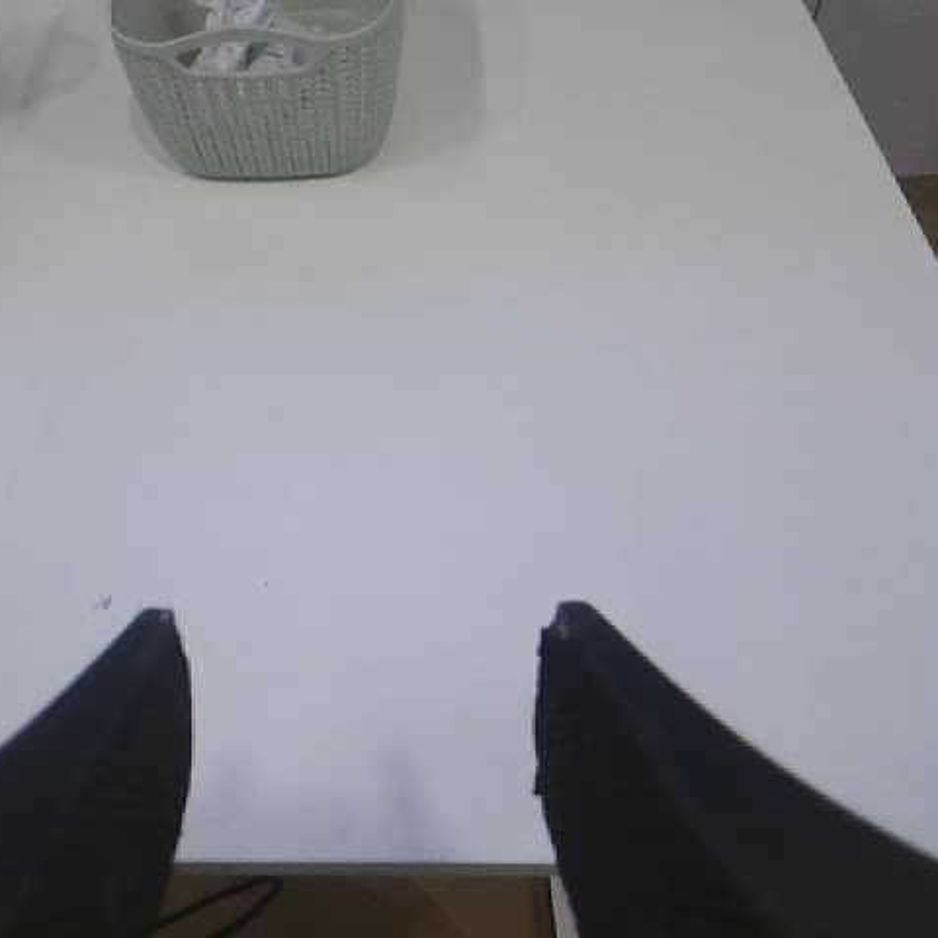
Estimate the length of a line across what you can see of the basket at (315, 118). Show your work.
Actual span ≈ 13.9 cm
Opposite edges: (133, 89), (393, 89)
Apparent span = 393 - 133 = 260 px
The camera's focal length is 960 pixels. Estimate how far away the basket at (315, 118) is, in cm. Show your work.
Distance from the camera = focal length · actual span / apparent span = 960 · 13.9 / 260 = 51.3 cm
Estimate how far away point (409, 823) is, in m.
0.33
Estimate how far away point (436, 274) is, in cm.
49.7
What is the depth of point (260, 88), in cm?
49.5
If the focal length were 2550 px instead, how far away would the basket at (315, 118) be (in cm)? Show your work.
Distance from the camera = focal length · actual span / apparent span = 2550 · 13.9 / 260 = 136.3 cm
